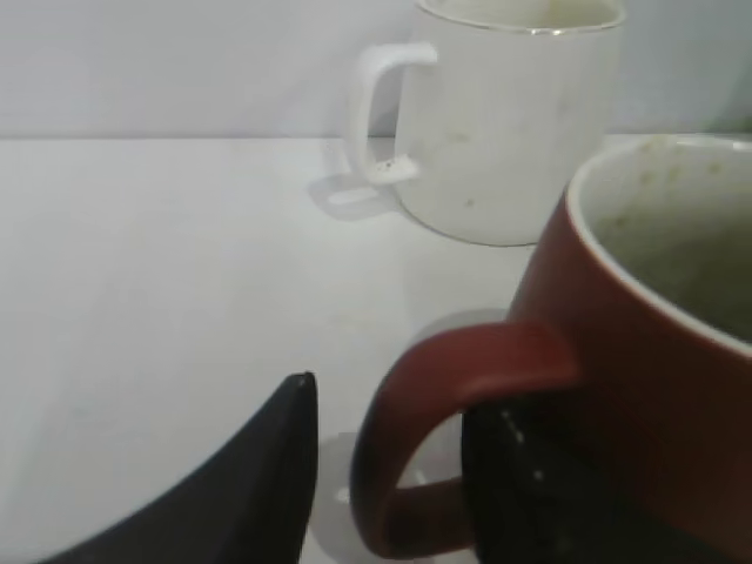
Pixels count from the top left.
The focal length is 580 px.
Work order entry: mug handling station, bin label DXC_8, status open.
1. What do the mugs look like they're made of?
They look like they're made of glazed ceramic.
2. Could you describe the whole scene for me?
A dark red mug with a pale interior fills the right side of the view, and two dark gripper fingers are positioned on either side of its handle. Behind it, a white mug stands on the same white surface with its handle pointing left. A pale wall runs across the background.
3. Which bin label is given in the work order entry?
The bin label is DXC_8.
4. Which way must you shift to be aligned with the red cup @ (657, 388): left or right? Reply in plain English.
Right for the red cup @ (657, 388).
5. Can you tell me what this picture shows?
It shows a close-up of a dark red mug and a white mug on a white surface, with a gripper's dark fingers around the red mug's handle.
